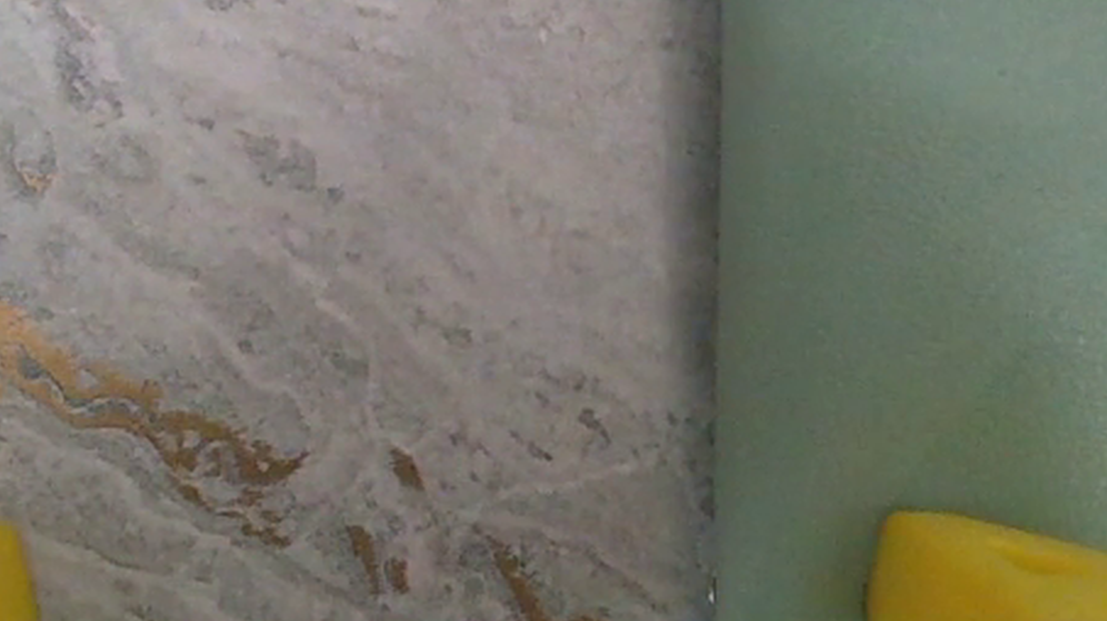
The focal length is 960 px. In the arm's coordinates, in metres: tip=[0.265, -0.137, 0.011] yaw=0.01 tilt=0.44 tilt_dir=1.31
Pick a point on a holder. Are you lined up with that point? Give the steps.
Holder: at (956, 106)
Where the gripper would land: (438, 550)
Error right in the image ≈ 0.042 m
Error up in the image ≈ 0.044 m
Image right, in the arm's axes = (cos(yaw), sin(yaw)) = (cos(0.01), sin(0.01)) = (1.000, 0.010)
Image up, in the arm's axes = (-sin(yaw), cos(yaw)) = (-0.010, 1.000)
Move = error right * image right + error up * image up = 0.042 * (1.000, 0.010) + 0.044 * (-0.010, 1.000) = (0.042, 0.044) m
Goal = tip + move = (0.265, -0.137) + (0.042, 0.044) = (0.307, -0.093) m
Length of the move = sqrt(0.042^2 + 0.044^2) = 0.061 m
Lined up (within 0.02 m)? 0.061 >= 0.02, so no
